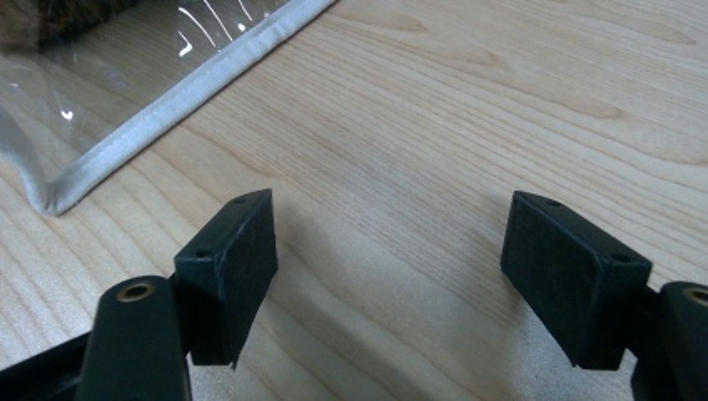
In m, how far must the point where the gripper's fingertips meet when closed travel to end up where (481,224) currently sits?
0.03

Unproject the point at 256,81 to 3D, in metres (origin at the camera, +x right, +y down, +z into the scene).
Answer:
(-0.039, -0.048, 0.146)

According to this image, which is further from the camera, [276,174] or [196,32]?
[196,32]

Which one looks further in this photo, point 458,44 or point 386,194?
point 458,44

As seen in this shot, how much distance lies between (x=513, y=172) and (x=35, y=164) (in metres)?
0.16

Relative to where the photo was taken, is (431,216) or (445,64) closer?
(431,216)

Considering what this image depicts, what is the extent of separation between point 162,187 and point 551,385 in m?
0.13

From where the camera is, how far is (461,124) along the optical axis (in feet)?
0.44

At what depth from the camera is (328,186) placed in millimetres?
121

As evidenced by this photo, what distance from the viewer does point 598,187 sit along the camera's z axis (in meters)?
0.12

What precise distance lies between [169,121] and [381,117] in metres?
0.08

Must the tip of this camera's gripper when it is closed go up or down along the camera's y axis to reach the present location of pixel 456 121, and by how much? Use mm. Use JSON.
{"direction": "up", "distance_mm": 36}

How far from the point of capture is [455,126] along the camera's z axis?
13.3 cm

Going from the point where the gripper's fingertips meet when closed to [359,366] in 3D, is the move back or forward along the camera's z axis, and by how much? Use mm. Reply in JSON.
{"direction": "back", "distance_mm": 18}

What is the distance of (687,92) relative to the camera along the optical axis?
13.9 cm

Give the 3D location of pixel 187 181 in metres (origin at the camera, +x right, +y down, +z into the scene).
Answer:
(-0.056, -0.006, 0.123)

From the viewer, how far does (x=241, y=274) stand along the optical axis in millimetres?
72

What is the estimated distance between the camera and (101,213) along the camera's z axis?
0.12 meters

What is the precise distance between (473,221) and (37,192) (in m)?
0.14

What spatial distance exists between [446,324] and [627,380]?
4.1 centimetres

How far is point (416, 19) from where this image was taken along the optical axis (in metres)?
0.16

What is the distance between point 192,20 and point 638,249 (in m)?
0.19

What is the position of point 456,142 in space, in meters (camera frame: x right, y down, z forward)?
(0.037, -0.020, 0.129)

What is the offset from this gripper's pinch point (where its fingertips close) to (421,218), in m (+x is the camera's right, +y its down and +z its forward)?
(0.013, -0.001, 0.003)

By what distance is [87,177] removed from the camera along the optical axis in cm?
12.1
